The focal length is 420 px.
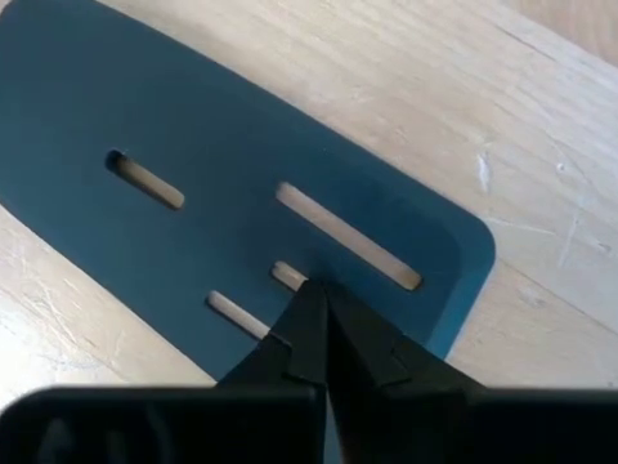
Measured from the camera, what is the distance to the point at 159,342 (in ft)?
0.369

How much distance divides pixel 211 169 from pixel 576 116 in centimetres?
7.9

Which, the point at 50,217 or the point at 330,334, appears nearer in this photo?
the point at 330,334

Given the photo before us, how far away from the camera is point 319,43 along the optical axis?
0.301 feet

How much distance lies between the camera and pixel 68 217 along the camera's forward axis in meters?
0.108

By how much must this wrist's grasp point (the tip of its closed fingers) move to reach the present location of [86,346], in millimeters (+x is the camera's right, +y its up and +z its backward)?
(-69, -15, -8)

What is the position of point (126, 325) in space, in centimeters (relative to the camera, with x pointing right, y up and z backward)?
(-5.1, -2.6, -11.3)

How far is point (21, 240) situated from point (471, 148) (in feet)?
0.393

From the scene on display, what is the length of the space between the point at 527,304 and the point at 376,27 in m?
0.069

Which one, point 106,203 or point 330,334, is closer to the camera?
point 330,334

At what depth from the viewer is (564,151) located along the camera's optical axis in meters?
0.089

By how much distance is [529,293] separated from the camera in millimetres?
96

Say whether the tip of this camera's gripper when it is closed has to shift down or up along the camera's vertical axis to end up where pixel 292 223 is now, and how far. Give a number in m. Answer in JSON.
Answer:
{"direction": "up", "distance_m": 0.020}

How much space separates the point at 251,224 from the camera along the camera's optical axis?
0.100 metres

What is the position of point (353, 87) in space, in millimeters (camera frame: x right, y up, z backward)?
(10, 32, -93)

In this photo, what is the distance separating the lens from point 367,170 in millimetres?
94

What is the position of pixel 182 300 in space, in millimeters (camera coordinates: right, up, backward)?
(-33, -18, -107)

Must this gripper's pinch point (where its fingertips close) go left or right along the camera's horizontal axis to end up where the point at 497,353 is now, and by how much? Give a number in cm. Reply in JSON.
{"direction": "right", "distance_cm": 3.9}

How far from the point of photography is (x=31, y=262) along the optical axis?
0.114m

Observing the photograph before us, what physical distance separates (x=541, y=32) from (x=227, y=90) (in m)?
0.066

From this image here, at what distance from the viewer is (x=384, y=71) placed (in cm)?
9.1

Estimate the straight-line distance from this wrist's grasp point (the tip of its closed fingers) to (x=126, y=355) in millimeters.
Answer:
59

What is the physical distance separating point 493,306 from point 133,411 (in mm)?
85

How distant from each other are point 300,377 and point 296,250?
4.2 centimetres
